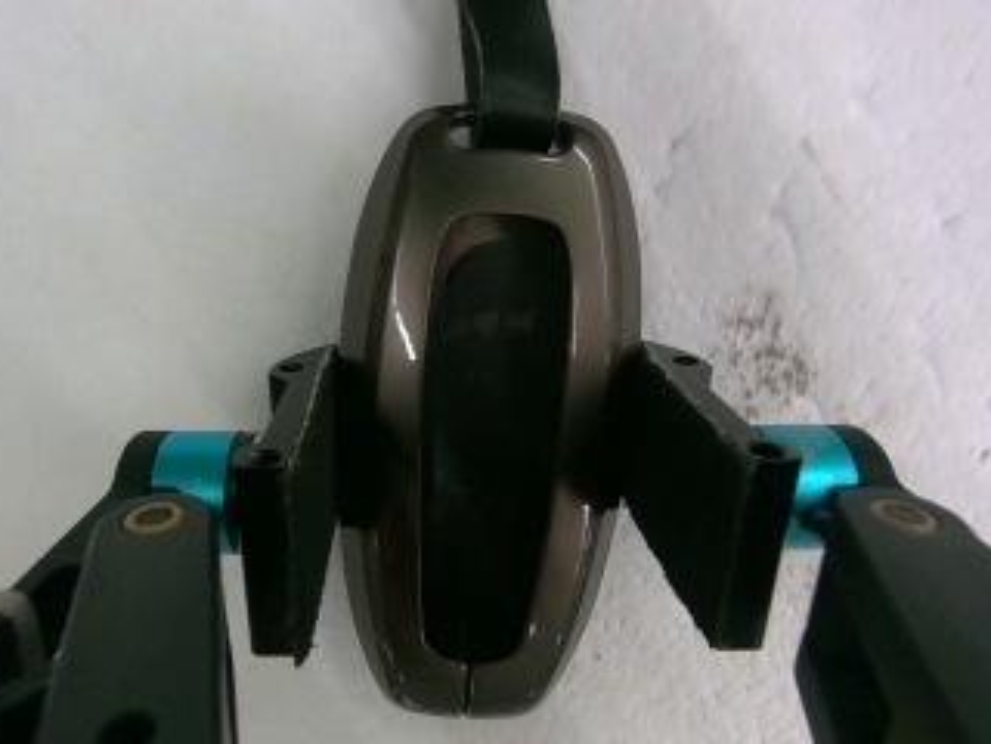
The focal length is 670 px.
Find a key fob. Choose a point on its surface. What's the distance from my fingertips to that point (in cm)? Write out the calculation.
Where the fingertips would meet: at (463, 423), depth ~ 11.2 cm
Key fob: at (475, 420), depth ~ 8.0 cm
Forward = object depth - fingertip depth = 8.0 - 11.2 = -3.2 cm
Right of the fingertips ~ -0.1 cm
Down from the fingertips ~ -0.3 cm
Total distance = sqrt(forward**2 + right**2 + down**2) = sqrt((-3.2)**2 + (-0.1)**2 + (-0.3)**2) = 3.2 cm
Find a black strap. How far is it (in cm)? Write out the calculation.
Location: (506, 54)
Edge pixels: (464, 78), (560, 71)
Size in the image = sqrt((560 - 464)**2 + (78 - 71)**2) = 96 px
Real size ~ 1.1 cm
Distance = focal length * real size / size in the image = 670 * 1.1 / 96 = 7.7 cm
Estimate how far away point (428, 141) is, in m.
0.08
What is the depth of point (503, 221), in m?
0.08
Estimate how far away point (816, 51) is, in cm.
10.0
